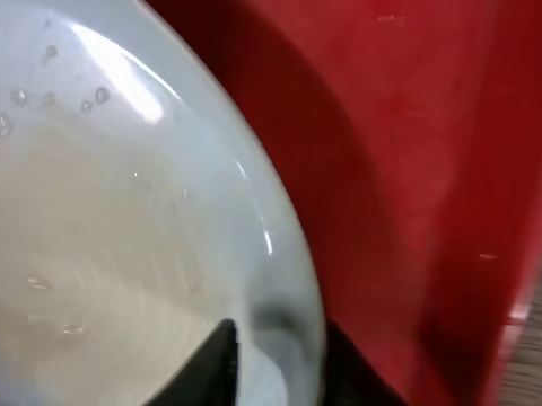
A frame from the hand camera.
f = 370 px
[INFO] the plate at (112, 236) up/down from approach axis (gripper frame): 2.2 cm up
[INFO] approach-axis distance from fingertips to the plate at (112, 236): 1.3 cm
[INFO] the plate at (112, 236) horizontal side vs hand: Left
